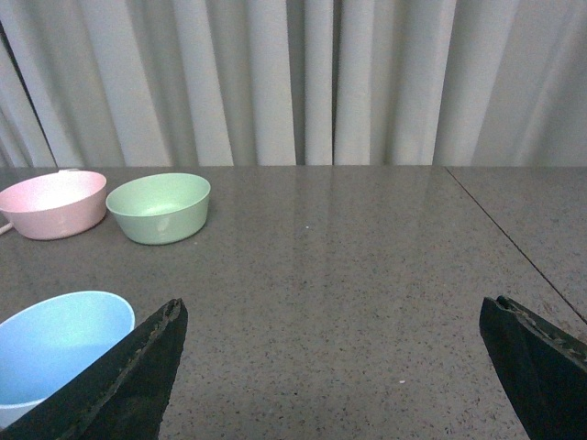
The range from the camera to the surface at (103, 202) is 45.0 centimeters.
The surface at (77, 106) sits 61.1 centimeters from the camera.
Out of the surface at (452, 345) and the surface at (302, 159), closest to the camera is the surface at (452, 345).
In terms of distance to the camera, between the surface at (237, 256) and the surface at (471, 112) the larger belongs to the surface at (471, 112).
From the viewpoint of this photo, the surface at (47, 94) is 58.1 centimeters away.
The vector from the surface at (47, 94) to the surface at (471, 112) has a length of 68.7 centimeters.
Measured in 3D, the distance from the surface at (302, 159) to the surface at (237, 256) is 30.7 centimeters.
